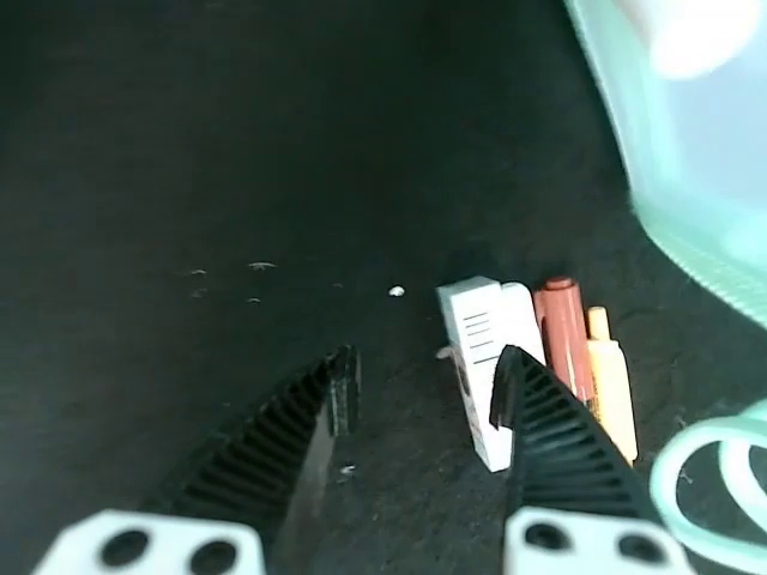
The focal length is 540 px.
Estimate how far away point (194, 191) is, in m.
0.181
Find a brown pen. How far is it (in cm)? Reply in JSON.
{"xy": [560, 314], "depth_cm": 19.6}
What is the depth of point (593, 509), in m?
0.082
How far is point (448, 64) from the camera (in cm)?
19.6
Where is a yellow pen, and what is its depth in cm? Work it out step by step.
Location: (610, 377)
Opposite edges: (594, 387), (630, 383)
Apparent size = sqrt((630 - 594)^2 + (387 - 383)^2) = 36 px
Physical size: about 1.4 cm
Depth = focal length * physical size / apparent size = 540 * 1.4 / 36 = 21.0 cm
